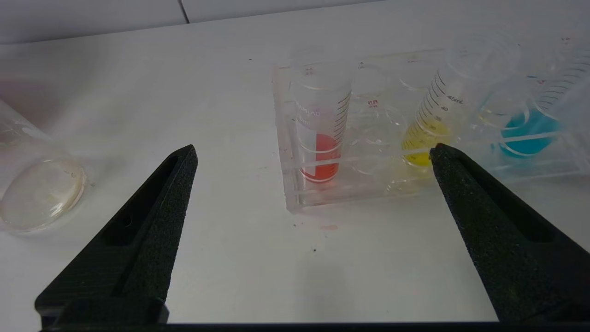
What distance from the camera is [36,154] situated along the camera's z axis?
27.2 cm

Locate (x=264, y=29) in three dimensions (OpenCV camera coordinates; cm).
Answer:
(-3.3, -16.0, 35.3)

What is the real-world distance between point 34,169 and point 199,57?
0.191m

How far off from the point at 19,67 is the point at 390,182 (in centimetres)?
42.8

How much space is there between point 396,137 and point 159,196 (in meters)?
0.219

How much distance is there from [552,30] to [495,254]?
38.2 cm

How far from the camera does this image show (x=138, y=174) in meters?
0.259

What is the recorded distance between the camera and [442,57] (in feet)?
1.028

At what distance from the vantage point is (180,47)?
34.5cm

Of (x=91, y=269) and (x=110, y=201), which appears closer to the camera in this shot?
(x=91, y=269)

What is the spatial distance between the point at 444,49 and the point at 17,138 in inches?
17.43

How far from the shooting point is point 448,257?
21.0 centimetres

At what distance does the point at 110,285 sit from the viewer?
6.4cm

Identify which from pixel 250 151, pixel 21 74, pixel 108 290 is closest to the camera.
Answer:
pixel 108 290

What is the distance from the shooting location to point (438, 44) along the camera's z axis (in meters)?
0.325

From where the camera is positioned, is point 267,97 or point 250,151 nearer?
point 250,151

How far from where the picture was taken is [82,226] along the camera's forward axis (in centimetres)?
23.7

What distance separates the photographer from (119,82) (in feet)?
1.050

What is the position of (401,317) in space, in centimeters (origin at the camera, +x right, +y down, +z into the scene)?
(7.1, 10.0, 19.2)

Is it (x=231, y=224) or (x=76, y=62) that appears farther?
(x=76, y=62)

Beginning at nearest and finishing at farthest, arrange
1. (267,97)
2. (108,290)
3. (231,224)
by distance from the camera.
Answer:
(108,290) < (231,224) < (267,97)

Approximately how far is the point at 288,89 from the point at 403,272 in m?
0.197

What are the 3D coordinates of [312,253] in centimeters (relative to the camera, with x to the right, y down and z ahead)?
(1.5, 6.5, 21.6)
